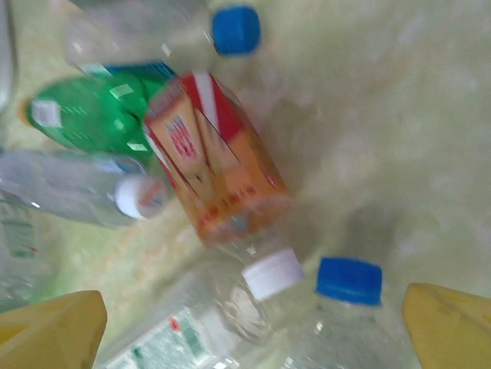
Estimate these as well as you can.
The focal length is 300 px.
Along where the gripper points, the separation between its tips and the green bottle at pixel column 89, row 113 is 14.2 centimeters.
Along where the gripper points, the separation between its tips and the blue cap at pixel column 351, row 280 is 3.6 centimeters.
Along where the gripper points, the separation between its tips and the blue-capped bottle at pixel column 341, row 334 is 4.7 centimeters.
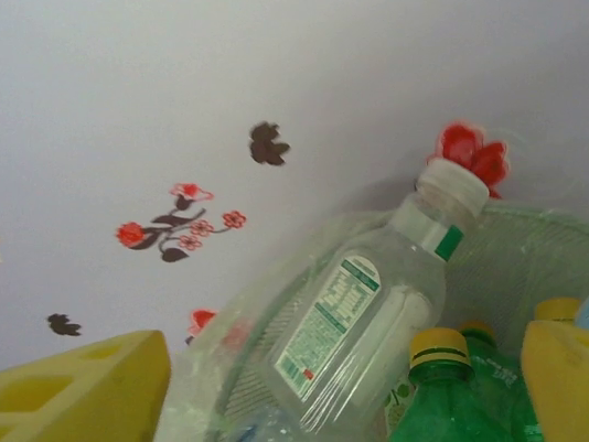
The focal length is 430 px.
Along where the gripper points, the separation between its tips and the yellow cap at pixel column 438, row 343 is 9.2 centimeters.
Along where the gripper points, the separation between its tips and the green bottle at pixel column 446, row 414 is 5.6 centimeters.
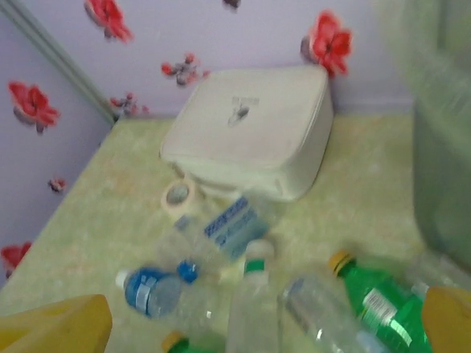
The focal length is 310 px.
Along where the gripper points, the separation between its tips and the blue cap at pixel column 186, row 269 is 27.8 centimeters.
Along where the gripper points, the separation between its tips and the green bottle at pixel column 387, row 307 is 16.4 centimeters.
